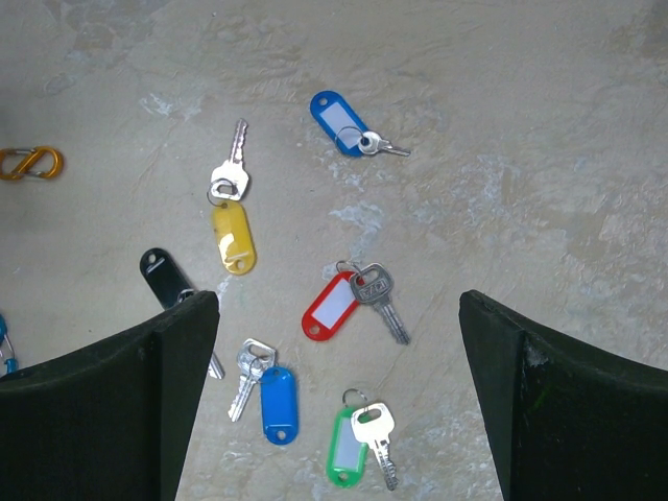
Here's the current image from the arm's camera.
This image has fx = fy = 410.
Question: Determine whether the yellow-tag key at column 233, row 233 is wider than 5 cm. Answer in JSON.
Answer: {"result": false}

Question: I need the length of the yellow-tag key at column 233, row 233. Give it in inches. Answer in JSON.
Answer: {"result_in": 1.9}

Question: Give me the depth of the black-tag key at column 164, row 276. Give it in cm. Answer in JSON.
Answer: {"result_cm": 26.6}

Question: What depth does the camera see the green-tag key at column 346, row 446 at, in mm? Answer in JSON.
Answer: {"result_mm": 247}

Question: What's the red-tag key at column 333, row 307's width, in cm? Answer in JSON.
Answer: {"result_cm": 2.2}

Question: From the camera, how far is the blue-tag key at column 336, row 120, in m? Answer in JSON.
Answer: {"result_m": 0.257}

